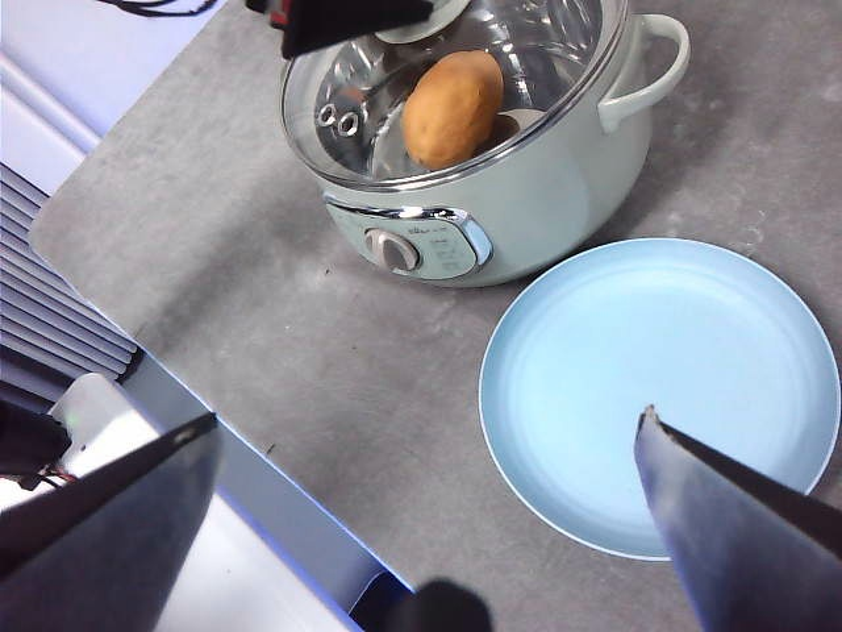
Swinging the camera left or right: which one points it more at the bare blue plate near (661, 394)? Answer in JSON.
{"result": "right"}
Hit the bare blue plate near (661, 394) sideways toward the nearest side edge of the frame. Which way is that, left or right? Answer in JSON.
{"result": "right"}
